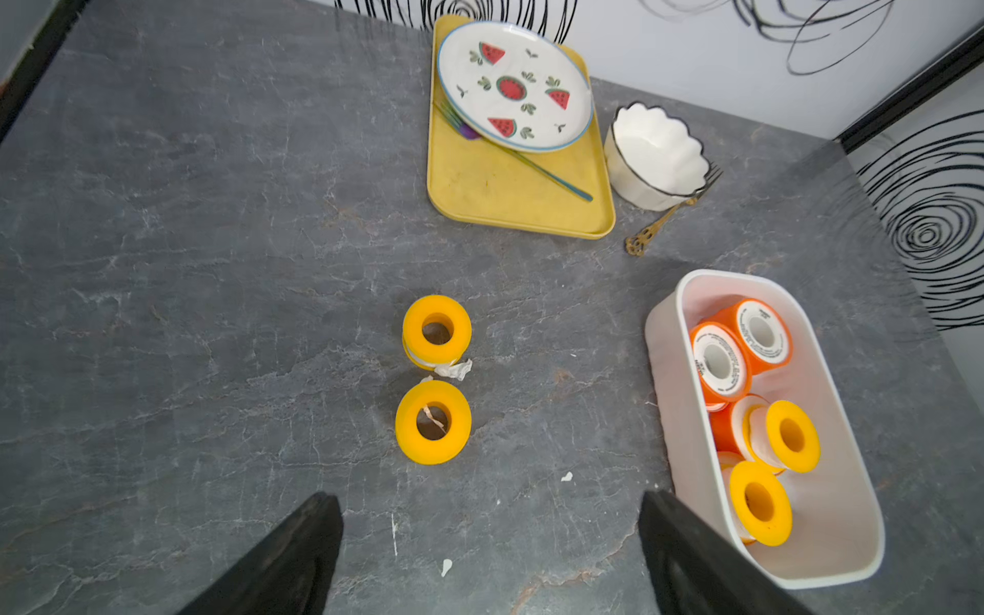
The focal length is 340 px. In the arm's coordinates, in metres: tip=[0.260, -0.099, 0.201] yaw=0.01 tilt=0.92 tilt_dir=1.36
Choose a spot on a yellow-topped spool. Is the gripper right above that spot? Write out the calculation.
Yellow-topped spool: at (435, 308)
Going straight down, the gripper lands at: (420, 485)
Gap right in the image ≈ 0.001 m
Gap up in the image ≈ 0.129 m
Image right, in the arm's axes = (cos(yaw), sin(yaw)) = (cos(0.01), sin(0.01)) = (1.000, 0.010)
Image up, in the arm's axes = (-sin(yaw), cos(yaw)) = (-0.010, 1.000)
Move = gap right * image right + gap up * image up = 0.001 * (1.000, 0.010) + 0.129 * (-0.010, 1.000) = (0.000, 0.129) m
Goal = tip + move = (0.260, -0.099) + (0.000, 0.129) = (0.260, 0.030) m
Length of the move = sqrt(0.000^2 + 0.129^2) = 0.129 m
Lined up (within 0.02 m)? 0.129 >= 0.02, so no
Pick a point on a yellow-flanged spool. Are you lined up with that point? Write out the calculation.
Yellow-flanged spool: at (432, 393)
Going straight down, the gripper lands at: (420, 485)
Gap right in the image ≈ 0.002 m
Gap up in the image ≈ 0.061 m
Image right, in the arm's axes = (cos(yaw), sin(yaw)) = (cos(0.01), sin(0.01)) = (1.000, 0.010)
Image up, in the arm's axes = (-sin(yaw), cos(yaw)) = (-0.010, 1.000)
Move = gap right * image right + gap up * image up = 0.002 * (1.000, 0.010) + 0.061 * (-0.010, 1.000) = (0.001, 0.061) m
Goal = tip + move = (0.260, -0.099) + (0.001, 0.061) = (0.261, -0.038) m
Length of the move = sqrt(0.001^2 + 0.061^2) = 0.061 m
Lined up (within 0.02 m)? 0.061 >= 0.02, so no
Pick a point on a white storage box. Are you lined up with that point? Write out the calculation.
White storage box: at (832, 552)
Going straight down, the gripper lands at: (420, 485)
Gap right in the image ≈ 0.348 m
Gap up in the image ≈ -0.051 m
Image right, in the arm's axes = (cos(yaw), sin(yaw)) = (cos(0.01), sin(0.01)) = (1.000, 0.010)
Image up, in the arm's axes = (-sin(yaw), cos(yaw)) = (-0.010, 1.000)
Move = gap right * image right + gap up * image up = 0.348 * (1.000, 0.010) + (-0.051) * (-0.010, 1.000) = (0.349, -0.048) m
Goal = tip + move = (0.260, -0.099) + (0.349, -0.048) = (0.609, -0.147) m
Length of the move = sqrt(0.349^2 + (-0.048)^2) = 0.352 m
Lined up (within 0.02 m)? 0.352 >= 0.02, so no
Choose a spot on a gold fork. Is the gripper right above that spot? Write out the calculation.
Gold fork: at (637, 242)
Going straight down, the gripper lands at: (420, 485)
Gap right in the image ≈ 0.240 m
Gap up in the image ≈ 0.248 m
Image right, in the arm's axes = (cos(yaw), sin(yaw)) = (cos(0.01), sin(0.01)) = (1.000, 0.010)
Image up, in the arm's axes = (-sin(yaw), cos(yaw)) = (-0.010, 1.000)
Move = gap right * image right + gap up * image up = 0.240 * (1.000, 0.010) + 0.248 * (-0.010, 1.000) = (0.238, 0.250) m
Goal = tip + move = (0.260, -0.099) + (0.238, 0.250) = (0.498, 0.151) m
Length of the move = sqrt(0.238^2 + 0.250^2) = 0.345 m
Lined up (within 0.02 m)? 0.345 >= 0.02, so no
